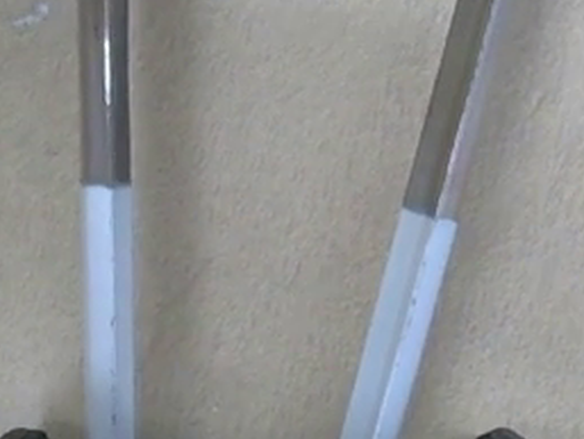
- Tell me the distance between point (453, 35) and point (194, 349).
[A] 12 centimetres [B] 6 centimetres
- B
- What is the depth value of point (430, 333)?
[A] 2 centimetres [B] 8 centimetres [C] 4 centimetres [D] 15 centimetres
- D
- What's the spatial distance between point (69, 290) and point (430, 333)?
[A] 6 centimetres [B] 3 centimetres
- A
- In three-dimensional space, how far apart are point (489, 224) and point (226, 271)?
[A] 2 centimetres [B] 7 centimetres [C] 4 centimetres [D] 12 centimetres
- C
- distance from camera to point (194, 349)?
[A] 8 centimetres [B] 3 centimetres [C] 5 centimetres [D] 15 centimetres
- D
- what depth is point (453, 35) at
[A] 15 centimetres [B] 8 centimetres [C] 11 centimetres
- A
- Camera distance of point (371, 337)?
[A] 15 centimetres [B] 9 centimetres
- A
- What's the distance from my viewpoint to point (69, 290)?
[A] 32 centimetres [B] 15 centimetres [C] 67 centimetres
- B
